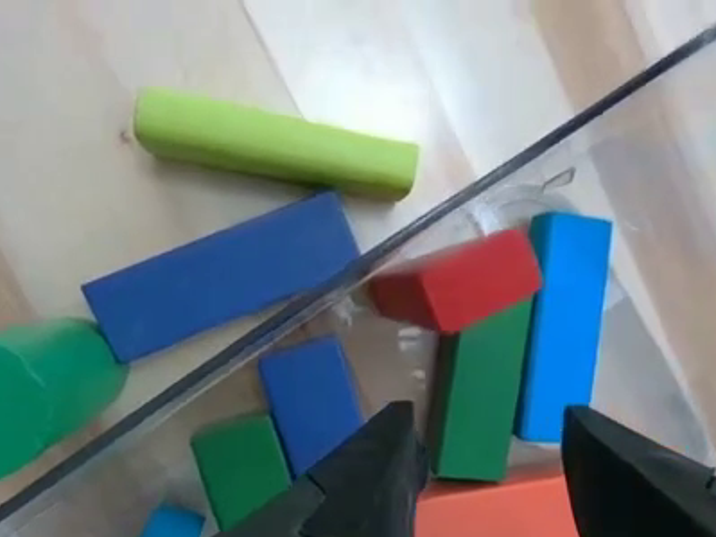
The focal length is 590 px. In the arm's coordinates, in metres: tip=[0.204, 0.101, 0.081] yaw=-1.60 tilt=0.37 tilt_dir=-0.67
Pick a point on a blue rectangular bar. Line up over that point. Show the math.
Blue rectangular bar: at (567, 236)
Spot straight below the gripper: (412, 363)
Error right in the picture ≈ 0.048 m
Error up in the picture ≈ 0.042 m
Picture right, in the arm's axes = (cos(yaw), sin(yaw)) = (cos(-1.60), sin(-1.60)) = (-0.029, -1.000)
Picture up, in the arm's axes = (-sin(yaw), cos(yaw)) = (1.000, -0.029)
Move = error right · picture right + error up · picture up = 0.048 · (-0.029, -1.000) + 0.042 · (1.000, -0.029) = (0.041, -0.049) m
Target = tip + move = (0.204, 0.101) + (0.041, -0.049) = (0.245, 0.052) m
Length of the move = √(0.041² + (-0.049)²) = 0.064 m
Lined up before moving (within 0.02 m)? 0.064 ≥ 0.02, so no
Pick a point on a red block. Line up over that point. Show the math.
Red block: at (449, 288)
Spot straight below the gripper: (412, 363)
Error right in the picture ≈ -0.005 m, after correcting for the viewing angle (in raw pixels, the point is right of the landing spot)
Error up in the picture ≈ 0.025 m
Picture right, in the arm's axes = (cos(yaw), sin(yaw)) = (cos(-1.60), sin(-1.60)) = (-0.029, -1.000)
Picture up, in the arm's axes = (-sin(yaw), cos(yaw)) = (1.000, -0.029)
Move = error right · picture right + error up · picture up = -0.005 · (-0.029, -1.000) + 0.025 · (1.000, -0.029) = (0.025, 0.004) m
Target = tip + move = (0.204, 0.101) + (0.025, 0.004) = (0.229, 0.105) m
Length of the move = √(0.025² + 0.004²) = 0.025 m
Lined up before moving (within 0.02 m)? 0.025 ≥ 0.02, so no
